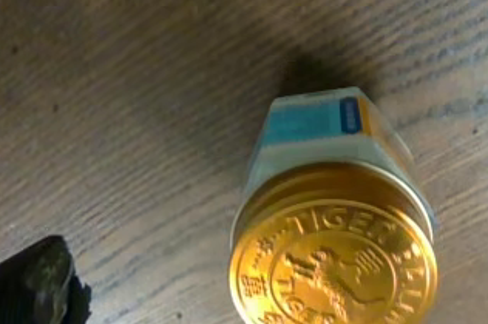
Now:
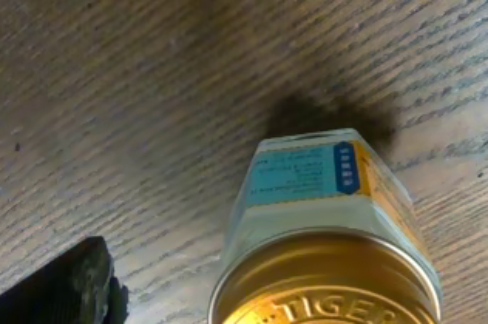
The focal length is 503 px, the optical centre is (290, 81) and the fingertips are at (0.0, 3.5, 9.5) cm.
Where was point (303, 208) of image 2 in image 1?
[312, 145]
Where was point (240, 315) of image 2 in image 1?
[257, 227]
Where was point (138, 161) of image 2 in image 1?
[163, 120]
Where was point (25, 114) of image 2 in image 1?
[63, 78]
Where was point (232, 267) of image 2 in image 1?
[250, 194]
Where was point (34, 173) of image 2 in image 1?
[70, 132]
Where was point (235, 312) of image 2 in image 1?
[253, 225]
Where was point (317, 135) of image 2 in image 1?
[324, 92]
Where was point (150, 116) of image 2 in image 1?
[175, 78]
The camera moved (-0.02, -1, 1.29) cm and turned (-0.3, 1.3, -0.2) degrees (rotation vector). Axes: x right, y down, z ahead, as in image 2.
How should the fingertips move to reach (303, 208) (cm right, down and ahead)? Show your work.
Match in image 1: (312, 145)
Lens distortion: small
Without the rotation = (312, 145) rotated by (0.3, -1.3, 0.2) degrees = (300, 142)
Parallax in y = 142 - 208 = -66 px
Pixels from centre = 142 - 81 = 61 px
Depth = (focal length * move down - pixels from centre * move ahead) / parallax = (503 * (-1) - 61 * 1.29) / (-66) = (-503 - 78.69) / (-66) = -581.69 / (-66) = 8.8 cm
Right of the camera = (x - centre x) * depth / focal length = (303 - 290) * 8.8 / 503 = 0.2 cm
Down from the camera = (y - centre y) * depth / focal length = (208 - 81) * 8.8 / 503 = 2.2 cm
From the fingertips = (right, down, depth) - fingertips = (0.2, 2.2, 8.8) - (0.0, 3.5, 9.5) = (0.2, -1.3, -0.7) cm
Between the fingers? maybe
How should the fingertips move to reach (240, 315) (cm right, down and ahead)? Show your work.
Match in image 1: (257, 227)
Lens distortion: small
Without the rotation = (257, 227) rotated by (0.3, -1.3, 0.2) degrees = (245, 224)
Parallax in y = 224 - 315 = -91 px
Pixels from centre = 224 - 81 = 143 px
Depth = (focal length * move down - pixels from centre * move ahead) / parallax = (503 * (-1) - 143 * 1.29) / (-91) = (-503 - 184.47) / (-91) = -687.47 / (-91) = 7.6 cm
Right of the camera = (x - centre x) * depth / focal length = (240 - 290) * 7.6 / 503 = -0.8 cm
Down from the camera = (y - centre y) * depth / focal length = (315 - 81) * 7.6 / 503 = 3.5 cm
From the fingertips = (right, down, depth) - fingertips = (-0.8, 3.5, 7.6) - (0.0, 3.5, 9.5) = (-0.8, 0.0, -1.9) cm
Between the fingers? yes
